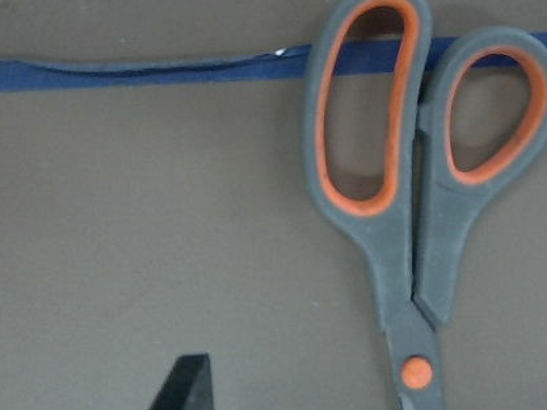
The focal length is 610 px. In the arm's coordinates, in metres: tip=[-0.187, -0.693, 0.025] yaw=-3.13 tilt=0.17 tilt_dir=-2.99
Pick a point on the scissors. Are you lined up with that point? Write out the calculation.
Scissors: pixel (412, 250)
Going straight down, the gripper lands at: (363, 316)
Gap right in the image ≈ 0.016 m
Gap up in the image ≈ 0.022 m
Image right, in the arm's axes = (cos(yaw), sin(yaw)) = (cos(-3.13), sin(-3.13)) = (-1.000, -0.012)
Image up, in the arm's axes = (-sin(yaw), cos(yaw)) = (0.012, -1.000)
Move = gap right * image right + gap up * image up = 0.016 * (-1.000, -0.012) + 0.022 * (0.012, -1.000) = (-0.016, -0.022) m
New position = tip + move = (-0.187, -0.693) + (-0.016, -0.022) = (-0.203, -0.715) m
Length of the move = sqrt((-0.016)^2 + (-0.022)^2) = 0.027 m
Lined up (within 0.02 m)? 0.027 >= 0.02, so no
